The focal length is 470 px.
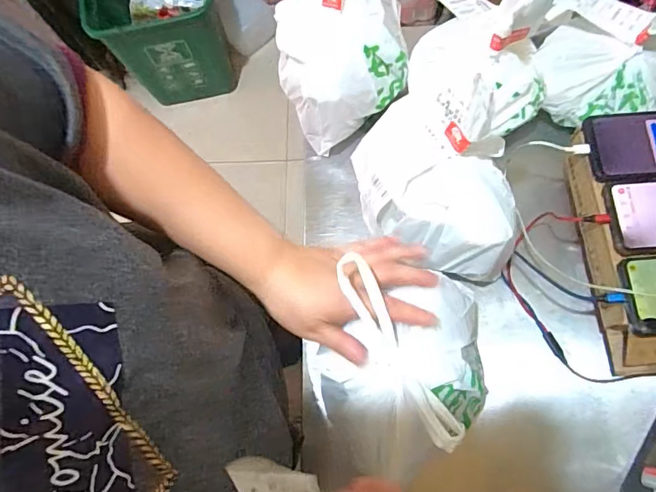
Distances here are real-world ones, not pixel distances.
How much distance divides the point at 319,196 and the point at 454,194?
0.218m

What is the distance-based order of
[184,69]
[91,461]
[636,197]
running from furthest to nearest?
[184,69] → [636,197] → [91,461]

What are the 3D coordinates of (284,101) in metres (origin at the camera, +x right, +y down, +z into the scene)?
(-0.143, -0.480, 1.577)

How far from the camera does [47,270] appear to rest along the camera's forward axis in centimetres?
23.1

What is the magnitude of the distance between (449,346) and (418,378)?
0.140 feet

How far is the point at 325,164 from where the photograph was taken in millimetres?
648

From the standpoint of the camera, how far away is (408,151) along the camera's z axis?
48.9 centimetres

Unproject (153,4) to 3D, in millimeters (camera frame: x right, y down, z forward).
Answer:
(-510, -707, 1410)

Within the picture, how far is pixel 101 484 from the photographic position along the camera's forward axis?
0.219 metres

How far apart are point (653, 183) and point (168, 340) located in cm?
48.5

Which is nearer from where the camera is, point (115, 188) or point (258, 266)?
point (115, 188)

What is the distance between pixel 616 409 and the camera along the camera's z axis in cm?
50.4

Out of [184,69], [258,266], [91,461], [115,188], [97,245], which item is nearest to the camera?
[91,461]

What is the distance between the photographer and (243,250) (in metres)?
0.415

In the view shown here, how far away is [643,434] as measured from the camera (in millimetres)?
497

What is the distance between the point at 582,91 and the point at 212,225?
0.453 meters

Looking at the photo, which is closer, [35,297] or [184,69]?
[35,297]

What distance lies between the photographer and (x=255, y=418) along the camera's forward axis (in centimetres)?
37.1

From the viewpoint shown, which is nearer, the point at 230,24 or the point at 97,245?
the point at 97,245

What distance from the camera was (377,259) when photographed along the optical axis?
1.458 ft

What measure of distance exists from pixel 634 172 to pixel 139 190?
0.479 metres

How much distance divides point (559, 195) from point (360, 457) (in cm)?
40.7

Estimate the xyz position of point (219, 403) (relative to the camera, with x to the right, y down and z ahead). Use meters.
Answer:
(-0.071, 0.105, 0.317)
